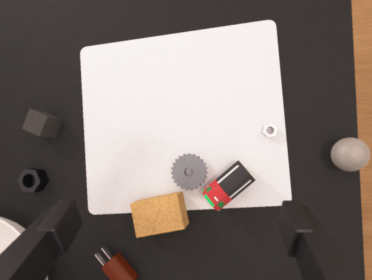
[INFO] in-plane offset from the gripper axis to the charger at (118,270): 10 centimetres left / 22 centimetres down
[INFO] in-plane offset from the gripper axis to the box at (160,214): 4 centimetres left / 15 centimetres down
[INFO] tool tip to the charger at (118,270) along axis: 12 centimetres
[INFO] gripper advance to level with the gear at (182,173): 19 centimetres
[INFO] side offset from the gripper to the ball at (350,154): 17 centimetres right
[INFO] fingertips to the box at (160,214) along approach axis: 15 centimetres
